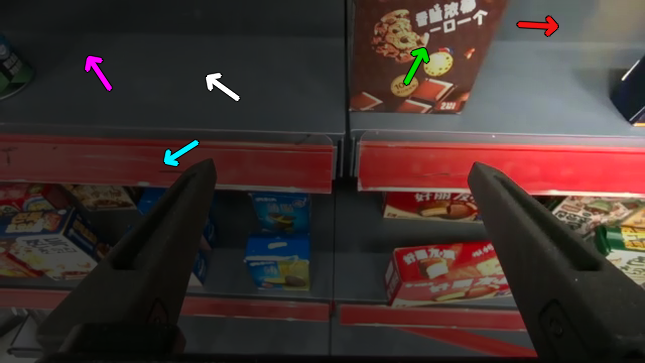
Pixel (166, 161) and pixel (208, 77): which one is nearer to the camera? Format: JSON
{"estimate": "pixel (166, 161)"}

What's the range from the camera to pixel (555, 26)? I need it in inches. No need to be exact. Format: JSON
{"estimate_in": 13}

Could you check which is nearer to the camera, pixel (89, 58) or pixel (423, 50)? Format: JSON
{"estimate": "pixel (423, 50)"}

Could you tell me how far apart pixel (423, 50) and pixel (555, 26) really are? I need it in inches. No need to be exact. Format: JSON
{"estimate_in": 9}

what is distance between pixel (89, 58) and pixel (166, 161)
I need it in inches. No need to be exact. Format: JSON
{"estimate_in": 6}

